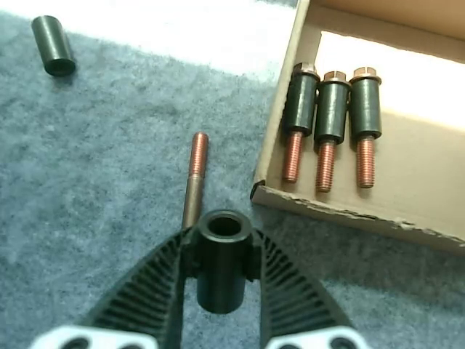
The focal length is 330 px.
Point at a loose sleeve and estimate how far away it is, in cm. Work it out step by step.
Location: (53, 45)
Opposite edges: (43, 16), (63, 75)
Apparent size = √((63 - 43)² + (75 - 16)²) = 62 px
True size ≈ 3.7 cm
Distance from the camera = focal length · true size / apparent size = 330 · 3.7 / 62 = 19.7 cm
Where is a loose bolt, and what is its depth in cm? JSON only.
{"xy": [194, 179], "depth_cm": 19.1}
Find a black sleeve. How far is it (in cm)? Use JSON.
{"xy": [219, 260], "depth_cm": 11.2}
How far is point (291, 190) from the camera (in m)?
0.199
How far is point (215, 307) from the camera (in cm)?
12.3
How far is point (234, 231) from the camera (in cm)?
12.6
